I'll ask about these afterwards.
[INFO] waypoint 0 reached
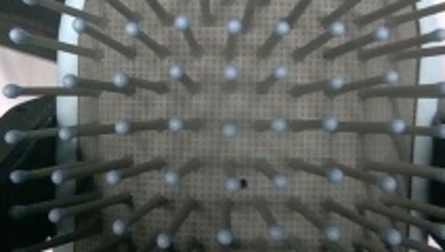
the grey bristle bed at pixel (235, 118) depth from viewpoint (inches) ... 3
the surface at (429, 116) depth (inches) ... 3
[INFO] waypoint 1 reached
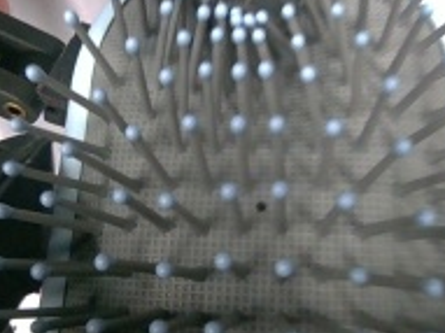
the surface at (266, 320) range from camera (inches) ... 3
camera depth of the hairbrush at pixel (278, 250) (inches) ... 3
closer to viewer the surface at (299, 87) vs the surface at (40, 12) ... surface at (299, 87)
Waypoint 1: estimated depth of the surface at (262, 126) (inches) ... 3
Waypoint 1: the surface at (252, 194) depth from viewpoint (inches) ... 3
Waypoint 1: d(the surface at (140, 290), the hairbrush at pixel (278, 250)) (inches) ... 1
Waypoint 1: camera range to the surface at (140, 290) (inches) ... 3
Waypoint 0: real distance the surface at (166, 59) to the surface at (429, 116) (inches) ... 2
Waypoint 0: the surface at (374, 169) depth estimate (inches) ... 3
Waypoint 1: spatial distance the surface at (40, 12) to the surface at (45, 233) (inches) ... 4
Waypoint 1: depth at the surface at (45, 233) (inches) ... 3
